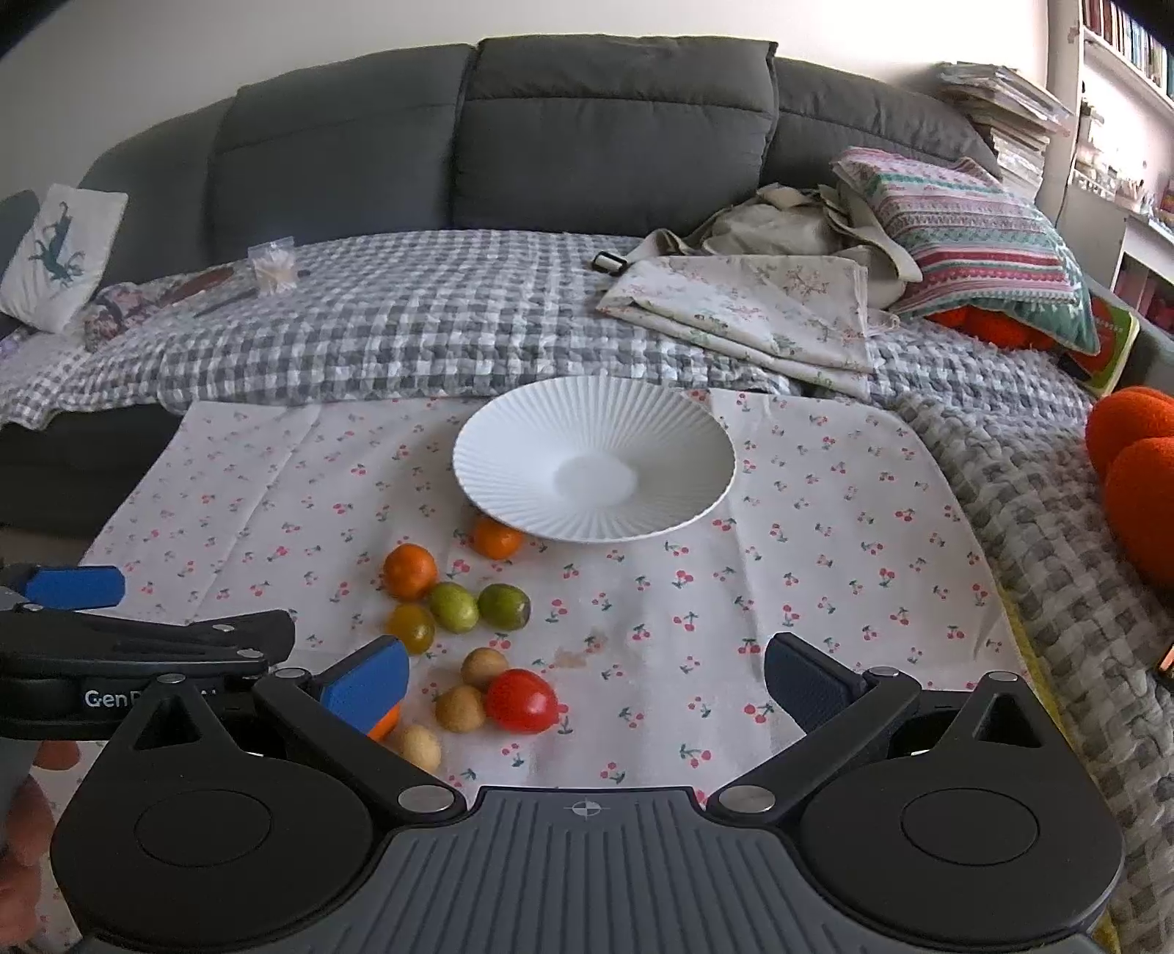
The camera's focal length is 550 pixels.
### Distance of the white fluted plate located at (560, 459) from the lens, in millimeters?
457 mm

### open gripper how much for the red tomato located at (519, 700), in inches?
1.5 in

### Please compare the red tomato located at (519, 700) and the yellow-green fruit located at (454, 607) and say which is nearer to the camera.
The red tomato

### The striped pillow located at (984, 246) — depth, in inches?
20.6 in

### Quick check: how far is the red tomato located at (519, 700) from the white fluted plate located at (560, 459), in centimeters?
23.5 cm

